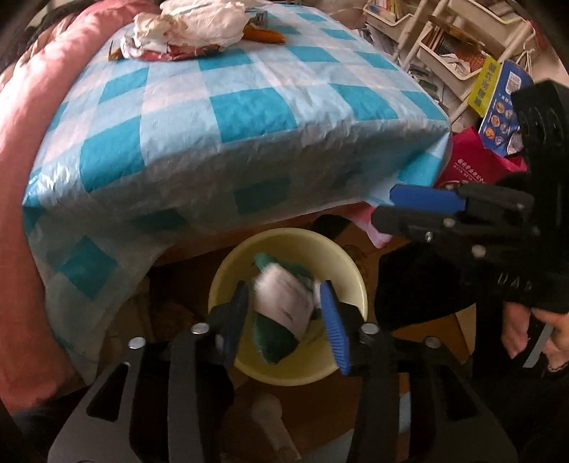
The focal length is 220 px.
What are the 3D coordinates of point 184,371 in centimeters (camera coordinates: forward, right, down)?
(5.4, -3.1, 4.3)

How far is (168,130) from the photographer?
127 mm

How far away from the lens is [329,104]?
0.16 meters

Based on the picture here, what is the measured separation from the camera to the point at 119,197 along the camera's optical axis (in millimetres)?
139

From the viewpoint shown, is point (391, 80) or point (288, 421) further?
point (288, 421)

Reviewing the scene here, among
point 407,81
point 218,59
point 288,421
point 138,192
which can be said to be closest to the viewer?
point 138,192

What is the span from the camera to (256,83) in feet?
0.52

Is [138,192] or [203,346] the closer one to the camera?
[203,346]

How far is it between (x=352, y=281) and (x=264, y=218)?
152 mm

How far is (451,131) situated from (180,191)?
329 millimetres

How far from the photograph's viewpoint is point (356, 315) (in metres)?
0.09

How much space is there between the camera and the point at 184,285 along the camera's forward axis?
429 mm

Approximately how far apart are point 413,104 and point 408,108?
0.02 meters

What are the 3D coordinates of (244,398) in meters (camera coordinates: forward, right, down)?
(0.382, -0.084, 0.367)

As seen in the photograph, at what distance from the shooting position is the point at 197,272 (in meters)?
0.44

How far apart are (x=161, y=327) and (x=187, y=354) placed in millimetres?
427

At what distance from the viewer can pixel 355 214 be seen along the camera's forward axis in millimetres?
388

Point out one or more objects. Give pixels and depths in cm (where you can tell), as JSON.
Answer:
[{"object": "checked tablecloth", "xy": [248, 118], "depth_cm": 14.2}, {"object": "orange wrapper", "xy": [265, 35]}, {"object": "yellow bin", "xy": [320, 362], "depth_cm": 28.0}]
